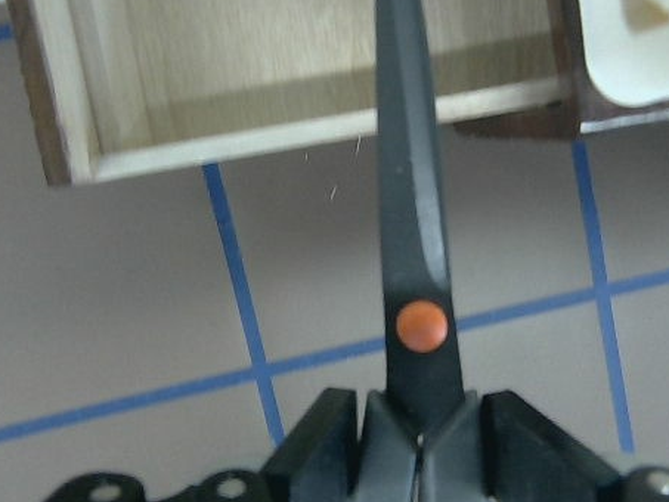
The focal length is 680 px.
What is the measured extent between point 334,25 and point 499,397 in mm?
227

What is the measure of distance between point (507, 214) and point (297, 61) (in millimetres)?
201

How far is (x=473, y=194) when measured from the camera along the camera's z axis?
0.449m

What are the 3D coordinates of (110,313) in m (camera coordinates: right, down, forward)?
(-0.144, 0.040, 0.448)

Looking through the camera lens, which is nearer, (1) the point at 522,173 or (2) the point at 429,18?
(2) the point at 429,18

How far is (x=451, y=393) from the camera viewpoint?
13.6 centimetres

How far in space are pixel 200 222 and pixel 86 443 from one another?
0.538 ft

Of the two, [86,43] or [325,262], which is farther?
[325,262]

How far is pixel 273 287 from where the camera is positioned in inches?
17.74

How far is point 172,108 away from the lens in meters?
0.317

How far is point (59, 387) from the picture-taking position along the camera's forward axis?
45.3 centimetres

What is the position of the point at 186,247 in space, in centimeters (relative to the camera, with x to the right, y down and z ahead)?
(-9.5, -0.3, 44.4)

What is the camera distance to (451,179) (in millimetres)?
447

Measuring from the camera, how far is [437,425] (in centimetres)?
13.5

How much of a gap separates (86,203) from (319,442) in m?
0.360

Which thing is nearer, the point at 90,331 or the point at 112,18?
the point at 112,18

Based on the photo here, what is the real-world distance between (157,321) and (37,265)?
0.269 feet

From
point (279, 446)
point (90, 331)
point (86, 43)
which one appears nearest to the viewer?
point (279, 446)

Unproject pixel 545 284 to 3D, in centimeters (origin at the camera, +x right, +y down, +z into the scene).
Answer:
(14.3, 2.3, 46.0)

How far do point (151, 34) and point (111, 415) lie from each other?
10.21 inches

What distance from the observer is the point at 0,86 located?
42.4cm

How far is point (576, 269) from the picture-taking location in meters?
0.459

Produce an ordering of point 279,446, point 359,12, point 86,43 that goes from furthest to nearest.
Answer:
point 359,12 → point 86,43 → point 279,446
